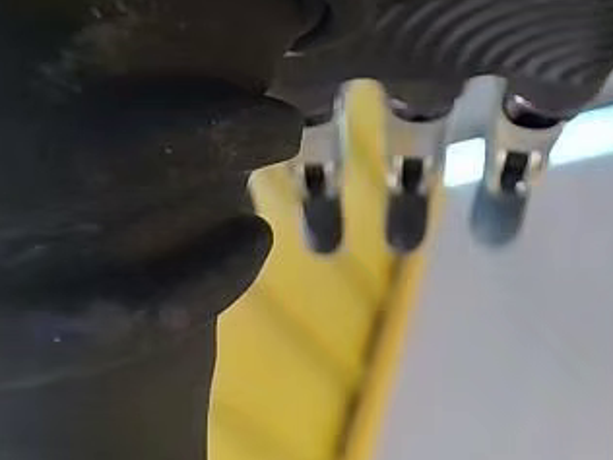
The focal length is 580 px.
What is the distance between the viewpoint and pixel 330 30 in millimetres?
75

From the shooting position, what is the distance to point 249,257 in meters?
0.07

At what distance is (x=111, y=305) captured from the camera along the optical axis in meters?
0.06

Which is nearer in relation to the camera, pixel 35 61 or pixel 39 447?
pixel 35 61

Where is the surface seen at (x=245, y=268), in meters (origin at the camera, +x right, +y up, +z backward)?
(-0.008, -0.005, -0.074)

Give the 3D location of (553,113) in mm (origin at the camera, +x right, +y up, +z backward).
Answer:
(54, 25, -130)

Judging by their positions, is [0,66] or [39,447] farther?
[39,447]

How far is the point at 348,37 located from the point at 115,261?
0.04m

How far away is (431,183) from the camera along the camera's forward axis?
191mm

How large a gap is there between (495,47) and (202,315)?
0.06 m

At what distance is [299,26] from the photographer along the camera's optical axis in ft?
0.23

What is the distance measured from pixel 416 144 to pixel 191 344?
0.11 metres

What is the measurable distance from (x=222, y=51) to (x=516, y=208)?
0.430 feet

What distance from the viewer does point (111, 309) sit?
62 millimetres

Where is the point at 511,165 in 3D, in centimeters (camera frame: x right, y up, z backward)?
(5.6, 1.7, -16.1)

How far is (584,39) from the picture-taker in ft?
0.29

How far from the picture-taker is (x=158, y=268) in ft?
0.21

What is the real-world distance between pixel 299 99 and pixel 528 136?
0.204 ft

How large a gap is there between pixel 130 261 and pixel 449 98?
0.10 m

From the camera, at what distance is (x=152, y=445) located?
79 millimetres
